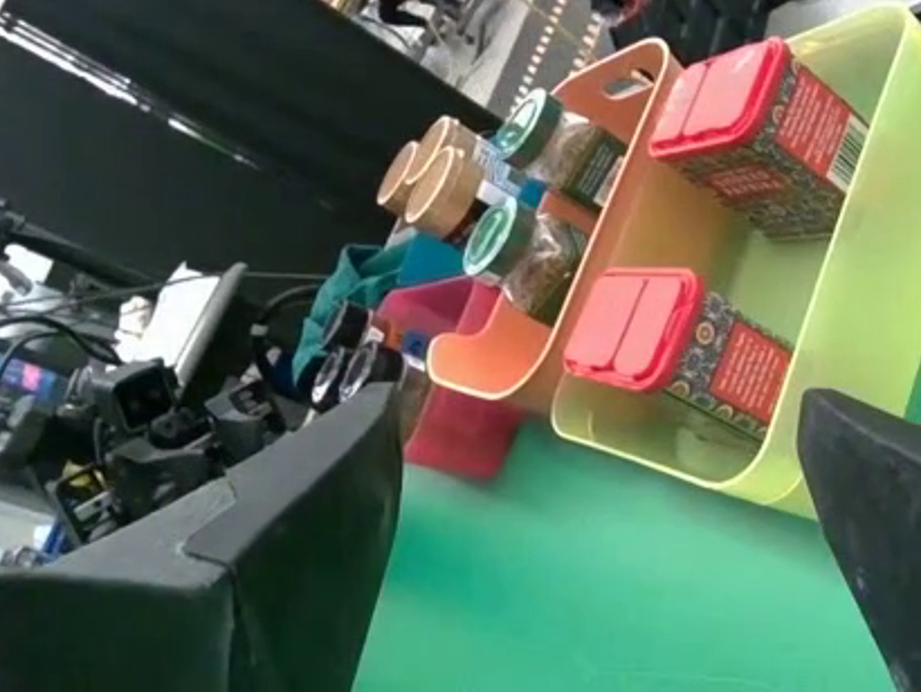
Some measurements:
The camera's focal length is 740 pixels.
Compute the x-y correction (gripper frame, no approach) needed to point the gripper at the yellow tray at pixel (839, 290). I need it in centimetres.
right by 8.4 centimetres and down by 2.5 centimetres

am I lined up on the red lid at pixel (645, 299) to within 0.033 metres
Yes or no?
no

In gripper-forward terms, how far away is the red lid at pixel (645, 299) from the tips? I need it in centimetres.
16.1 centimetres

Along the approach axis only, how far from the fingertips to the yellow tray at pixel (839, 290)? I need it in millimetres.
120 millimetres

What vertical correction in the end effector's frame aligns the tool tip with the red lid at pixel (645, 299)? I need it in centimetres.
down by 4.4 centimetres

